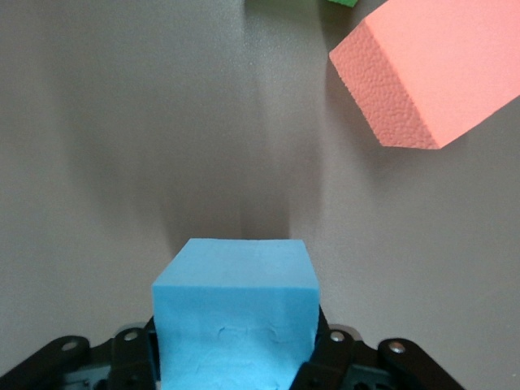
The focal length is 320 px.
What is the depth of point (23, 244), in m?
0.188
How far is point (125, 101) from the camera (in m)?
0.175
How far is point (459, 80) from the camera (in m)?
0.121
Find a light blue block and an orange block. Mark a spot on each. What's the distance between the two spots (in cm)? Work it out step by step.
Light blue block: at (237, 301), depth ≈ 10.7 cm
Orange block: at (426, 67), depth ≈ 12.0 cm
Difference in the image plane ≈ 11.2 cm
Depth difference = 12.0 - 10.7 = 1.3 cm
Distance = sqrt(difference in the image plane^2 + depth difference^2) = sqrt(11.2^2 + 1.3^2) = 11.3 cm
